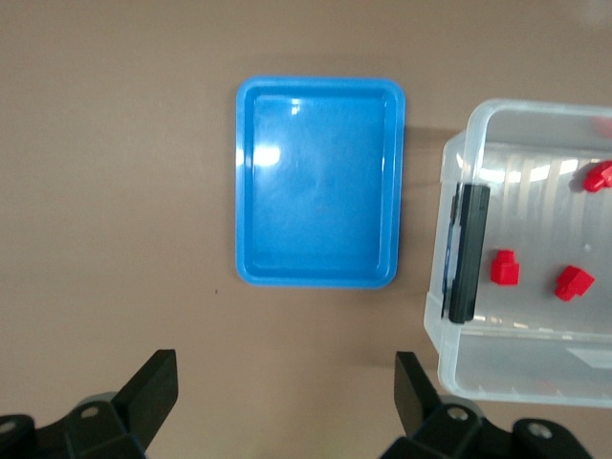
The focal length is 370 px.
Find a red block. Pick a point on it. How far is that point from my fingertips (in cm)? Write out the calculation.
Where the fingertips would meet: at (285, 373), depth ≈ 16.4 cm
Red block: at (575, 281), depth ≈ 59.9 cm
Forward = object depth − fingertip depth = 59.9 − 16.4 = 43.5 cm
Right of the fingertips ≈ 44.5 cm
Down from the fingertips ≈ 1.6 cm
Total distance = √(forward² + right² + down²) = √(43.5² + 44.5² + 1.6²) = 62.2 cm
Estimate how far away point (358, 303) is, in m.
0.641
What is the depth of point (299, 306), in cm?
64.2
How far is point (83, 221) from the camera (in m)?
0.625
